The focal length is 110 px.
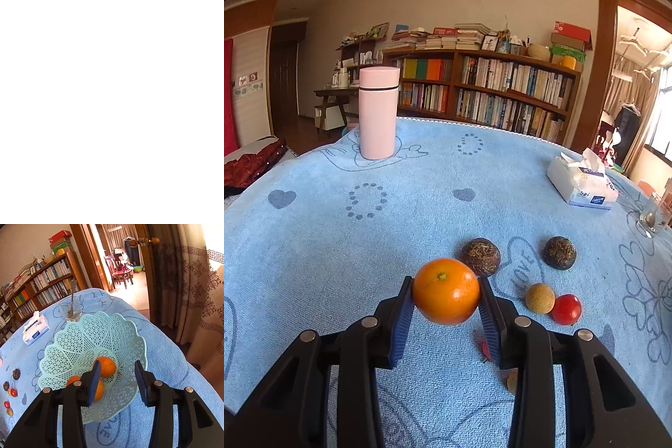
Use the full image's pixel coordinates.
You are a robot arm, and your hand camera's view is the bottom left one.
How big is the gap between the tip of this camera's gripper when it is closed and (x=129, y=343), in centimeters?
6.9

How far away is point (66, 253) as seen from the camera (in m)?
0.779

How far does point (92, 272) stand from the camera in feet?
3.824

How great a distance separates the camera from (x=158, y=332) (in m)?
0.199

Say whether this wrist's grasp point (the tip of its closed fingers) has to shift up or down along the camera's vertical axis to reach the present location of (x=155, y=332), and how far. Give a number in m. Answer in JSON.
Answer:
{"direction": "up", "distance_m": 0.044}

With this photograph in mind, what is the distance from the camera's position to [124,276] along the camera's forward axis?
238.9cm

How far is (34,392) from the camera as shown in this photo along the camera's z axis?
19.6cm

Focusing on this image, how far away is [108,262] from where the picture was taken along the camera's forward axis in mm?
2209

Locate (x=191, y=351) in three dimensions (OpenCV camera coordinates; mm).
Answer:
(593, 115, 624)

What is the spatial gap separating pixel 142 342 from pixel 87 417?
0.419 feet

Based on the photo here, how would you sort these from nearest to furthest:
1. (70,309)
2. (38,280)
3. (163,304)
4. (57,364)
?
(57,364), (70,309), (163,304), (38,280)

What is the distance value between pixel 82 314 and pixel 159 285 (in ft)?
2.607

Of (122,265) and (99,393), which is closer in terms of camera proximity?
(99,393)

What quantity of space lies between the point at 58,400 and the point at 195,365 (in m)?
0.983

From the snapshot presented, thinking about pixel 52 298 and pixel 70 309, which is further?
pixel 52 298

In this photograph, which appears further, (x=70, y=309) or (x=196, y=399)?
(x=70, y=309)

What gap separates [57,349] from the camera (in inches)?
9.01

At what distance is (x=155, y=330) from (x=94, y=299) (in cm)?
30.0

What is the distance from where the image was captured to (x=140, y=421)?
0.116 metres

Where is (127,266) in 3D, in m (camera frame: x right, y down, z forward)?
(0.440, -2.095, 2.671)

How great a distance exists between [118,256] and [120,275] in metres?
0.613

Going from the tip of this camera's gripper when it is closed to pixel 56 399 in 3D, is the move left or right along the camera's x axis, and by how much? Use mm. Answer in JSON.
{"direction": "left", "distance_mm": 50}

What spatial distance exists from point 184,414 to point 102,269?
2348 millimetres

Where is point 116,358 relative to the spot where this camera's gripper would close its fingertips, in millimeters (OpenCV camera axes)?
(1, 7, 78)

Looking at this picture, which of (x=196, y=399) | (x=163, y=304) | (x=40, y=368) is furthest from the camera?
(x=163, y=304)

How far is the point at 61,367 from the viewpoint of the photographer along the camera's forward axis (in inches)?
8.51

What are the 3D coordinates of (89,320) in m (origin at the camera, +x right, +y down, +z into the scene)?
(-0.051, -0.036, 0.239)
